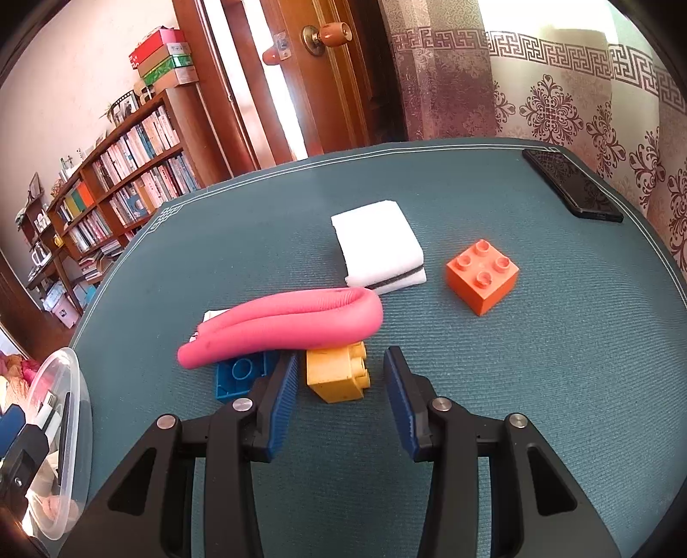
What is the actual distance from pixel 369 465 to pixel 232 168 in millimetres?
1366

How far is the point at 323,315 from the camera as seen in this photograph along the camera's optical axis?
11.0cm

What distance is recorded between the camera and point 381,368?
0.443ft

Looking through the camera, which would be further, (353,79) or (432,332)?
(353,79)

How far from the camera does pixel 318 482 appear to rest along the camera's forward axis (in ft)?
0.329

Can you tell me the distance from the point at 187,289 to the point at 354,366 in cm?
19.7

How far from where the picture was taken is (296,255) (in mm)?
217

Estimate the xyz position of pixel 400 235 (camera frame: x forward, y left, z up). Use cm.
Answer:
(15.3, -3.7, 3.1)

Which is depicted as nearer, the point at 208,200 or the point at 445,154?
the point at 445,154

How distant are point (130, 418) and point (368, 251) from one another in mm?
222

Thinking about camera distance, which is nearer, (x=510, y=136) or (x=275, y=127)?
(x=510, y=136)

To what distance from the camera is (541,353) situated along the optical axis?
4.38 inches

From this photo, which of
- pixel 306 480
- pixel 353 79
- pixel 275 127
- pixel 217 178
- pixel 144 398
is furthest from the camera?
pixel 275 127

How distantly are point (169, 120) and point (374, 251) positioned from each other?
1.245 metres

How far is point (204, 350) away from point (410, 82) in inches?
23.54

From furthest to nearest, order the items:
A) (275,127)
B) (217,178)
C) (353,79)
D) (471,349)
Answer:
(275,127), (217,178), (353,79), (471,349)

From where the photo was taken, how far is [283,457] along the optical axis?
0.368ft

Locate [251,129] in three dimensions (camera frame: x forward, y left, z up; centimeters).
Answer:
(108.9, 43.2, 78.4)

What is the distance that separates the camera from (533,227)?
175mm

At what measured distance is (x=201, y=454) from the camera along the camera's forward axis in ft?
0.208

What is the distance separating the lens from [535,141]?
11.72 inches

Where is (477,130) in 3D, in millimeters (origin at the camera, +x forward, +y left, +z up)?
(423, -289, 326)

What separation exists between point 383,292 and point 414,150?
0.876 ft
